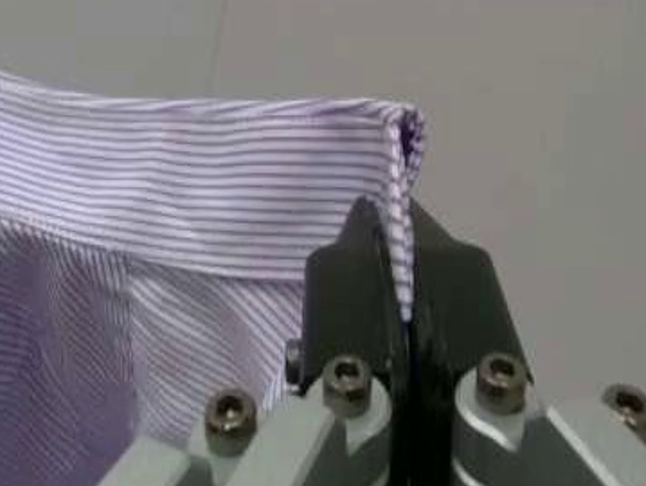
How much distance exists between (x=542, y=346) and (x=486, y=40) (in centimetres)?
23.7

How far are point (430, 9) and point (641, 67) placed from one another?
0.19 metres

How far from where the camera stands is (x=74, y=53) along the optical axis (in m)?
0.65

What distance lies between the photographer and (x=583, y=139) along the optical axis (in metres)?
0.55

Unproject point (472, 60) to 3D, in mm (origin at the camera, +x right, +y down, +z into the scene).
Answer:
(143, -131, 556)

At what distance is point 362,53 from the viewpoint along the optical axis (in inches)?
22.79

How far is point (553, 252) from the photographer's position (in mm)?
573

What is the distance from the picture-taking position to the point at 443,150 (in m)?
0.58

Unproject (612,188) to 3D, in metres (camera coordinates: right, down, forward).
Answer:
(0.275, -0.039, 0.548)

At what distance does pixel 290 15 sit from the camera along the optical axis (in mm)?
588

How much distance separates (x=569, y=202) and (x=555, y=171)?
27mm

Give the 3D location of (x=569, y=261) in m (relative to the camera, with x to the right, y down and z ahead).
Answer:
(0.243, 0.014, 0.571)

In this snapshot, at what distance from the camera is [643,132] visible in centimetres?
53.3

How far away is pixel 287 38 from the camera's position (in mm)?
594

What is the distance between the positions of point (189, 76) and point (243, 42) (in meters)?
0.07

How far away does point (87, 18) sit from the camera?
64.0 cm
